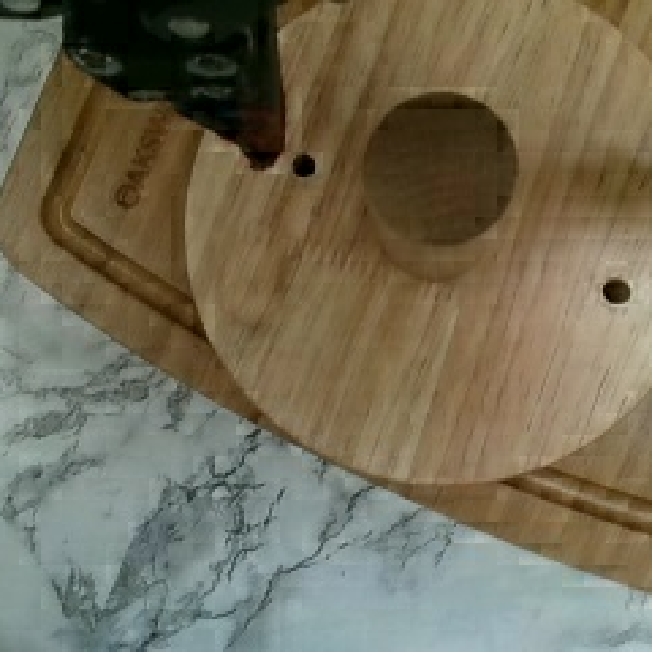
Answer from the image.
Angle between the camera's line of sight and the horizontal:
81°
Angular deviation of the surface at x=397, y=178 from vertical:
81°
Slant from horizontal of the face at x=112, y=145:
2°
